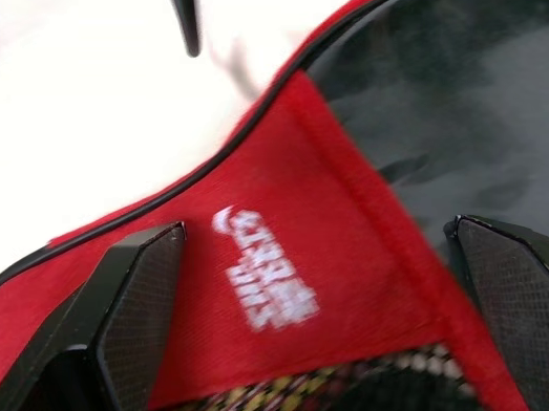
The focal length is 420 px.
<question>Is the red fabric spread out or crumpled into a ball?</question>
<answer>Spread out</answer>
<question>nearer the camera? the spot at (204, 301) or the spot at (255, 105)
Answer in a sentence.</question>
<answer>In the depth comparison of the spot at (204, 301) and the spot at (255, 105), the closer one is the spot at (204, 301).</answer>
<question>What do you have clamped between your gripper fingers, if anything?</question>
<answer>Nothing appears to be clamped</answer>
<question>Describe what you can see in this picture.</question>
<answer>Two black gripper fingers are near a piece of red fabric with white printing and a black cord-like edge, with a white surface on one side and a dark, shiny surface on the other.</answer>
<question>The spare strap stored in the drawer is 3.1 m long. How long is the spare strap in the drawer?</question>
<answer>3.1 m</answer>
